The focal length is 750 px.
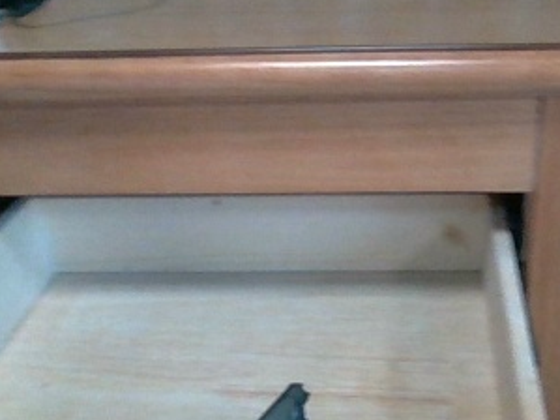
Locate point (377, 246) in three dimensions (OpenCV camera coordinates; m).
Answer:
(0.072, 0.027, 0.539)

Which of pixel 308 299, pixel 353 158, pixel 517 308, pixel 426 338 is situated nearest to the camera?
pixel 517 308

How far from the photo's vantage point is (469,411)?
423 mm

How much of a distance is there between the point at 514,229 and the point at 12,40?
329 mm

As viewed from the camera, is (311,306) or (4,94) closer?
(4,94)

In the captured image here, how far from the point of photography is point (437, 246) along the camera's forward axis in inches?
20.87

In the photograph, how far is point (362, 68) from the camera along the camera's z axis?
0.401m

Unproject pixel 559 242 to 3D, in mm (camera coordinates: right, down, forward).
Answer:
(172, 20, 441)

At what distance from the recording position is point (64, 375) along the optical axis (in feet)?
1.641

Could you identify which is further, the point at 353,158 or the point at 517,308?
the point at 353,158

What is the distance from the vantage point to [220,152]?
451mm

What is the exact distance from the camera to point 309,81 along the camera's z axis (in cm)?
40.9

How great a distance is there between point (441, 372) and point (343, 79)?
0.190 meters

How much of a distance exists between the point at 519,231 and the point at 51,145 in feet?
0.966

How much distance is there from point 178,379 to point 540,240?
0.243 metres

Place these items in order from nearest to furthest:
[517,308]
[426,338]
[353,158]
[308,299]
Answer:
[517,308]
[353,158]
[426,338]
[308,299]

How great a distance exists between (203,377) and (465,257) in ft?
0.664

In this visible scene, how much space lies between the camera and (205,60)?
417 mm

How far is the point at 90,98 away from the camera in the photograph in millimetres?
437

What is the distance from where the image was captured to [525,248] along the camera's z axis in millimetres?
456

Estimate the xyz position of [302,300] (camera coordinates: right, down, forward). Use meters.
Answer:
(0.017, 0.065, 0.534)

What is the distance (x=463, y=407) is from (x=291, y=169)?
6.84 inches

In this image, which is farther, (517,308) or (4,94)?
(4,94)
